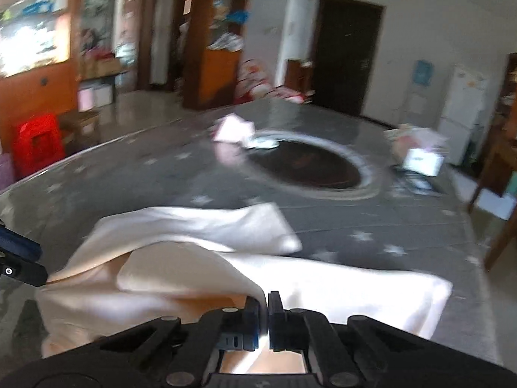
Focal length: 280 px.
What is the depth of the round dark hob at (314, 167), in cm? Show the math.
Actual span ≈ 21.4 cm
Edges: (248, 151), (360, 178)
Apparent span = sqrt((360 - 248)^2 + (178 - 151)^2) = 115 px
Distance from the camera = focal length * actual span / apparent span = 280 * 21.4 / 115 = 52.1 cm
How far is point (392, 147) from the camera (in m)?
0.696
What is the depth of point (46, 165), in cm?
135.8
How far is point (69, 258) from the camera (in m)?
0.231
